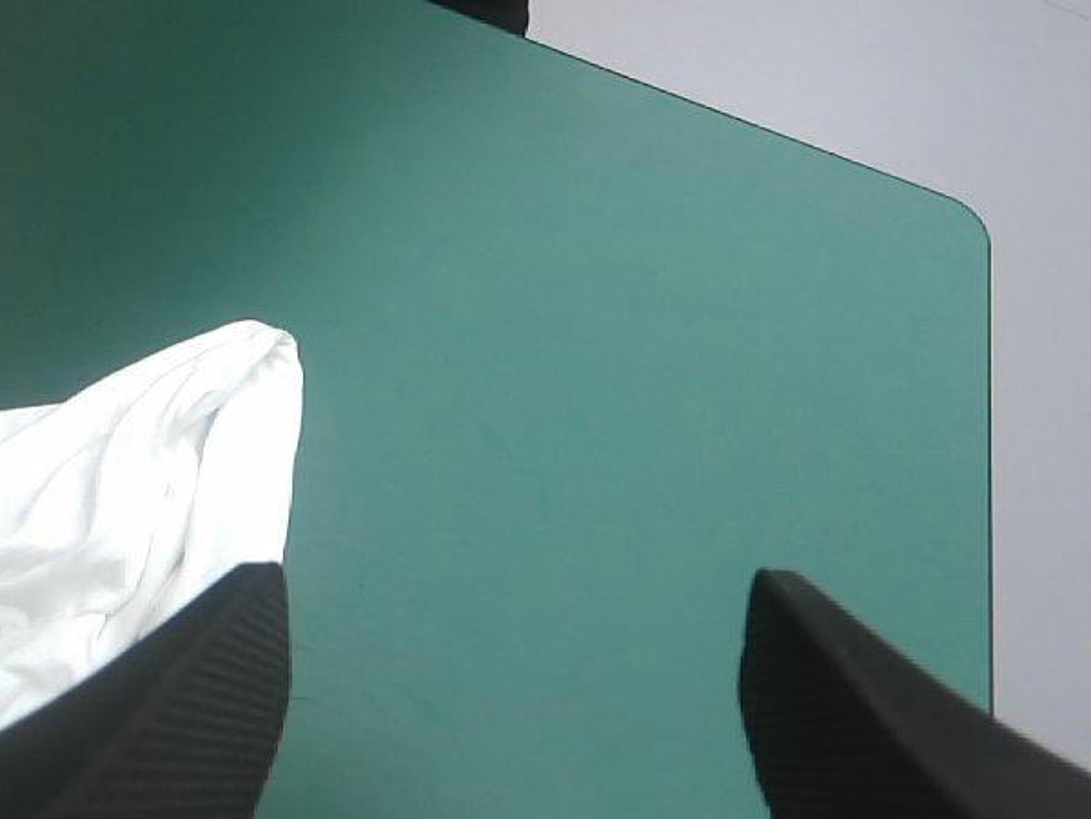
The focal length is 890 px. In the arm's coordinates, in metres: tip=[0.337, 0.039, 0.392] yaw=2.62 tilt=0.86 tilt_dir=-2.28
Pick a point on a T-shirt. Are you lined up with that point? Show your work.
T-shirt: at (93, 491)
Going straight down, the gripper lands at: (353, 784)
Gap right in the image ≈ -0.129 m
Gap up in the image ≈ 0.118 m
Image right, in the arm's axes = (cos(yaw), sin(yaw)) = (cos(2.62), sin(2.62)) = (-0.867, 0.498)
Image up, in the arm's axes = (-sin(yaw), cos(yaw)) = (-0.498, -0.867)
Move = gap right × image right + gap up × image up = -0.129 × (-0.867, 0.498) + 0.118 × (-0.498, -0.867) = (0.053, -0.167) m
Target = tip + move = (0.337, 0.039) + (0.053, -0.167) = (0.390, -0.128) m
Length of the move = √(0.053² + (-0.167)²) = 0.175 m
Lined up (within 0.02 m)? 0.175 ≥ 0.02, so no
